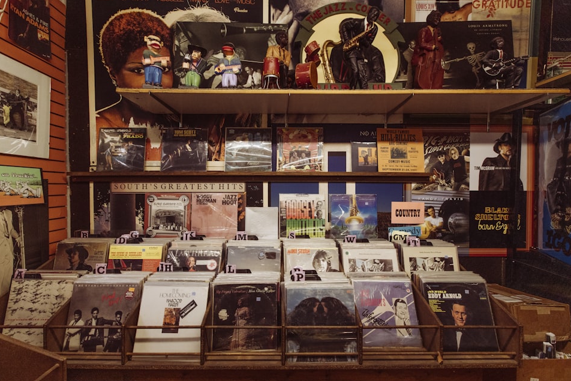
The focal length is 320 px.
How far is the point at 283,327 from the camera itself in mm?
1432

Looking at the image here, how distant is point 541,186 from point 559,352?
101 centimetres

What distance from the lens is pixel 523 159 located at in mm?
2230

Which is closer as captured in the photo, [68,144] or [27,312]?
[27,312]

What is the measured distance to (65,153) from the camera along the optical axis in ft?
7.13

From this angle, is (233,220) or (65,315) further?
(233,220)

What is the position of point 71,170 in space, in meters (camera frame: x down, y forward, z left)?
(-0.14, 2.21, 1.47)

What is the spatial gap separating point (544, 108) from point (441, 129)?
66cm

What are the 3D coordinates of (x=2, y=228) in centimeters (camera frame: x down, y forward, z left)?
(20, 167, 148)

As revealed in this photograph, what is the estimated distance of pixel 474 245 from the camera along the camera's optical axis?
224 cm

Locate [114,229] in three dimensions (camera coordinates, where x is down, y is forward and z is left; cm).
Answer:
(27, 220, 117)

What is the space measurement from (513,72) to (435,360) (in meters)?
1.69

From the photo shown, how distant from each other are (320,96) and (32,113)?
1689 mm

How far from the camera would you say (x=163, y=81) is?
7.01ft

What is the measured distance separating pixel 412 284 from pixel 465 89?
117 centimetres

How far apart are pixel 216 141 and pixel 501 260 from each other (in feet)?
6.94

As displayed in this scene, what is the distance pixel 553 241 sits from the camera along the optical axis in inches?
82.5

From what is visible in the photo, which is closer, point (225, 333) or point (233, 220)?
point (225, 333)

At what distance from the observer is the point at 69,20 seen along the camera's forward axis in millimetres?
2175

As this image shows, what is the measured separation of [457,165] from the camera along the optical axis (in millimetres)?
2231

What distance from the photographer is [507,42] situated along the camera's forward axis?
212 cm
